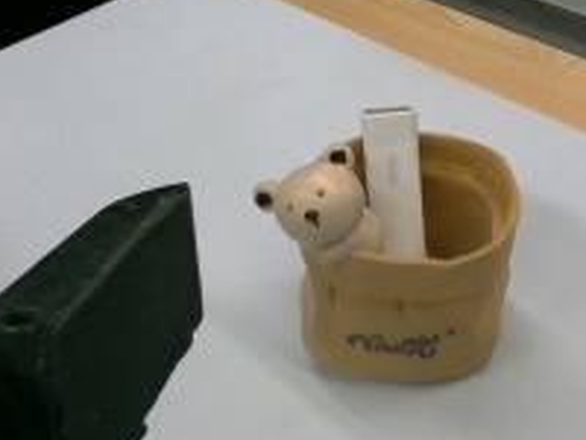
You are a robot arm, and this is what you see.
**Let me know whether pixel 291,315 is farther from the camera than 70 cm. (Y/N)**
N.

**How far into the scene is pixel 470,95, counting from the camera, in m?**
0.369 m.

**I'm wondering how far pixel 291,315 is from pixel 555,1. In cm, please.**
134.6 cm.

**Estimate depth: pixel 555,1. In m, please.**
1.359 m.

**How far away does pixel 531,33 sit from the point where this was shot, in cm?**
139.6 cm.

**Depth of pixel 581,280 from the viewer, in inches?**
10.5 in.

